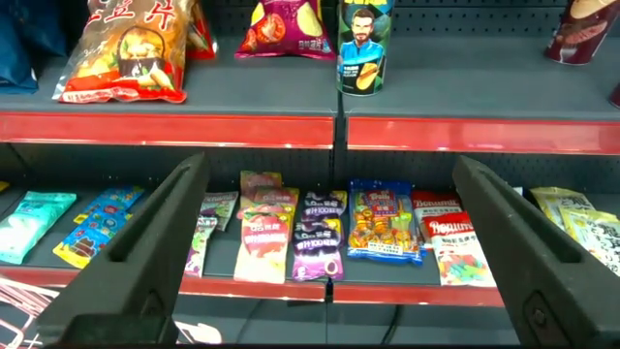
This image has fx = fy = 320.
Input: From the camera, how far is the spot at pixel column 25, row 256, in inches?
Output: 31 inches
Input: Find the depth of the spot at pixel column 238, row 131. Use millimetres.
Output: 402 millimetres
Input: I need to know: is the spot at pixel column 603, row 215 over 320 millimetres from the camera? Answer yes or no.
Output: yes
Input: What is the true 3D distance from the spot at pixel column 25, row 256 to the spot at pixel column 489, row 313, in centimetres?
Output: 135 centimetres
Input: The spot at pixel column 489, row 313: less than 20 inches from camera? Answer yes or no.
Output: no
